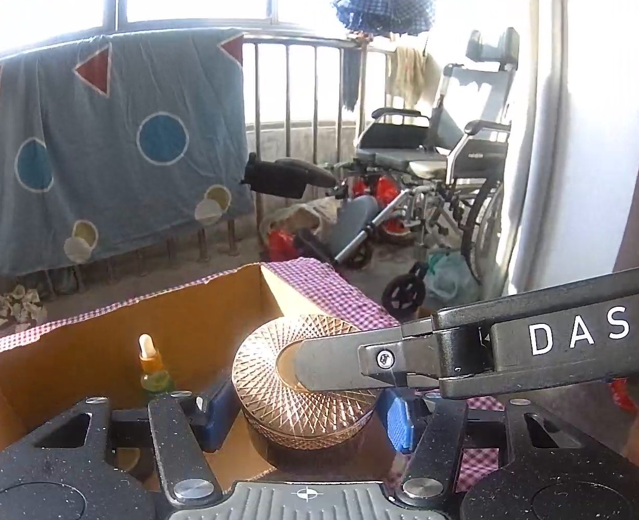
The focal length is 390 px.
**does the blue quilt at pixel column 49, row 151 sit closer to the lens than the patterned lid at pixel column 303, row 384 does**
No

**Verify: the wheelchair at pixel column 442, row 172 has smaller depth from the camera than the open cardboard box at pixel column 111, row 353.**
No

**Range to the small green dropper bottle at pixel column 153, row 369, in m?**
Approx. 0.296 m

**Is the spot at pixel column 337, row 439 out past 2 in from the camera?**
Yes

